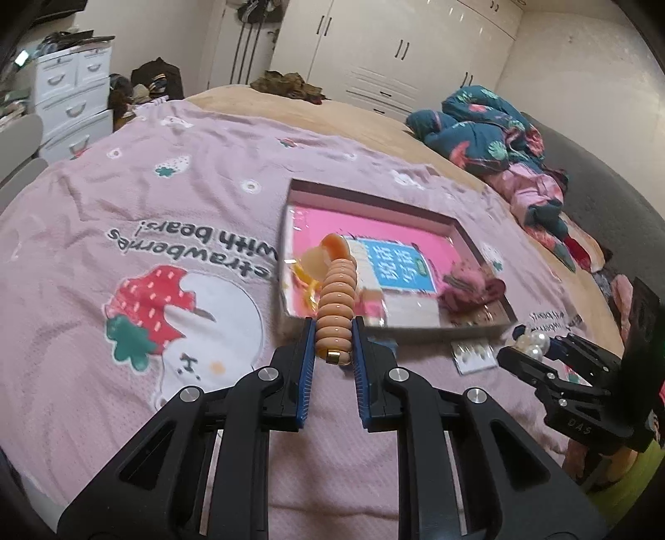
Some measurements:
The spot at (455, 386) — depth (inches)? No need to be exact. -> Approximately 9 in.
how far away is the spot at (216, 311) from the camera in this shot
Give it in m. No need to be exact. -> Its depth is about 0.21 m.
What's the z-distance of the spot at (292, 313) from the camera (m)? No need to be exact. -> 0.24 m or so.
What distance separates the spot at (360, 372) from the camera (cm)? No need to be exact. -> Roughly 8 cm from the viewpoint.
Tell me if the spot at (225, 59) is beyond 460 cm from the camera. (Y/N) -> N
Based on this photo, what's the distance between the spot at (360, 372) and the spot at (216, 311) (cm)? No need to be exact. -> Roughly 17 cm in a straight line.
